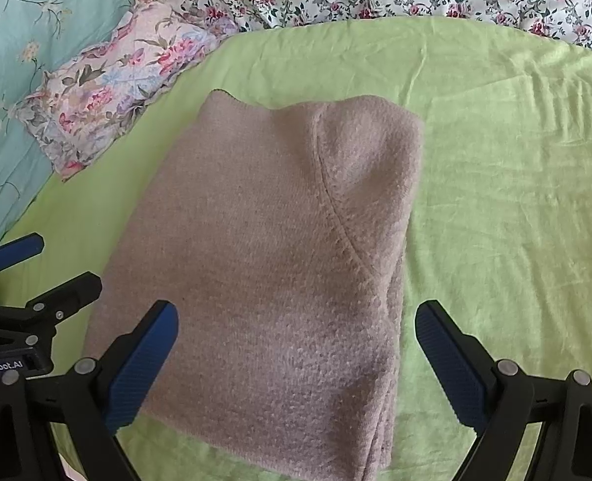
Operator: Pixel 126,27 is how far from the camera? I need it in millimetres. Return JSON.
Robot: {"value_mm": 449}
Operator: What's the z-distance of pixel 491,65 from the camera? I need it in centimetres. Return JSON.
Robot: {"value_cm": 26.8}
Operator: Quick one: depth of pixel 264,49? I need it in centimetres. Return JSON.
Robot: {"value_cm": 43.2}
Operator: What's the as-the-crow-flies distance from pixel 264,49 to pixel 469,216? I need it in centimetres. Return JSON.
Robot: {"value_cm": 41.6}
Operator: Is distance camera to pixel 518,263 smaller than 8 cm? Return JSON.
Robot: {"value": false}
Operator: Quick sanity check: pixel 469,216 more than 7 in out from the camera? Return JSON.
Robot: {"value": true}
